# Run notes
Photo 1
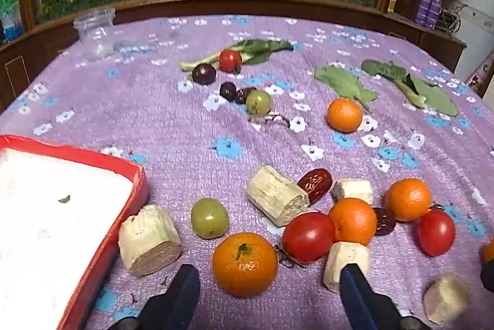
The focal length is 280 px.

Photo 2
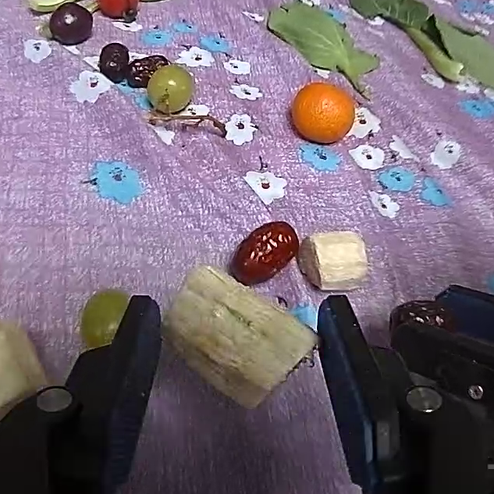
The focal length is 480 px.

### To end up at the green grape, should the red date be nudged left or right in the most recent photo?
Left.

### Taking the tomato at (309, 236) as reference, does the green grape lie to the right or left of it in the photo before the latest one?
Left.

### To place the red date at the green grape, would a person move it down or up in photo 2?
Up.

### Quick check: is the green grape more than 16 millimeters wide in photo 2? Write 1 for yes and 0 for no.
1

